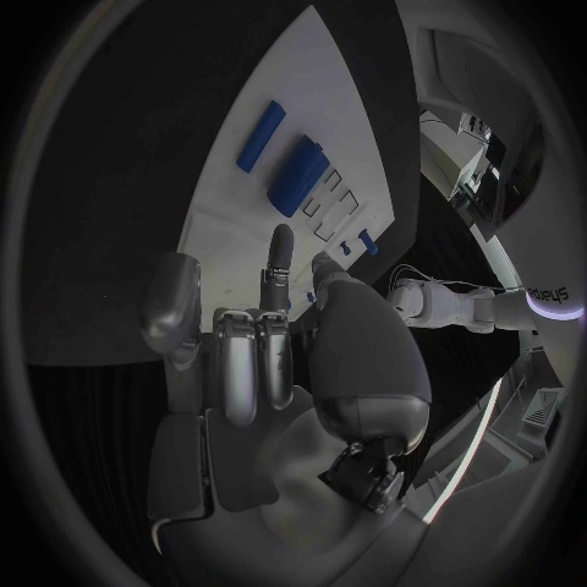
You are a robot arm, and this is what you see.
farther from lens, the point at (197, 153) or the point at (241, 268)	point at (241, 268)
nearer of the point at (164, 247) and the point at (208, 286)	point at (164, 247)
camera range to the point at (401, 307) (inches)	16
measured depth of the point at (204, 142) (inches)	4
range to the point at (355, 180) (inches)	8
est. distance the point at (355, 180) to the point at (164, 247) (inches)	9
